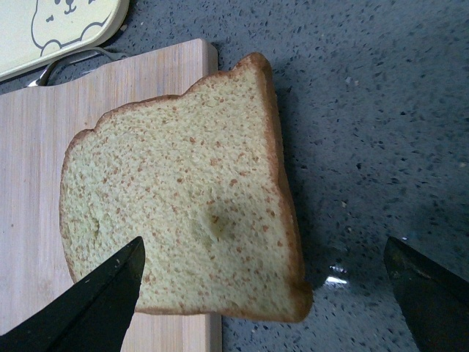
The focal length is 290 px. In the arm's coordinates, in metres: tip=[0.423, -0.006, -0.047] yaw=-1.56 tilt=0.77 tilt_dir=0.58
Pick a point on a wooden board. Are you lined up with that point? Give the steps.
Wooden board: pixel (41, 117)
Spot straight below the gripper: (280, 238)
Gap right in the image ≈ -0.190 m
Gap up in the image ≈ 0.079 m
Image right, in the arm's axes = (cos(yaw), sin(yaw)) = (cos(-1.56), sin(-1.56)) = (0.011, -1.000)
Image up, in the arm's axes = (-sin(yaw), cos(yaw)) = (1.000, 0.011)
Move = gap right × image right + gap up × image up = -0.190 × (0.011, -1.000) + 0.079 × (1.000, 0.011) = (0.077, 0.191) m
Target = tip + move = (0.423, -0.006) + (0.077, 0.191) = (0.500, 0.185) m
Distance to move = √(0.077² + 0.191²) = 0.206 m
Lined up (within 0.02 m)? 0.206 ≥ 0.02, so no
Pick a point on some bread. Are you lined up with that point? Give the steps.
Bread: pixel (183, 172)
Spot straight below the gripper: (280, 238)
Gap right in the image ≈ -0.047 m
Gap up in the image ≈ 0.030 m
Image right, in the arm's axes = (cos(yaw), sin(yaw)) = (cos(-1.56), sin(-1.56)) = (0.011, -1.000)
Image up, in the arm's axes = (-sin(yaw), cos(yaw)) = (1.000, 0.011)
Move = gap right × image right + gap up × image up = -0.047 × (0.011, -1.000) + 0.030 × (1.000, 0.011) = (0.029, 0.047) m
Target = tip + move = (0.423, -0.006) + (0.029, 0.047) = (0.452, 0.041) m
Distance to move = √(0.029² + 0.047²) = 0.055 m
Lined up (within 0.02 m)? 0.055 ≥ 0.02, so no
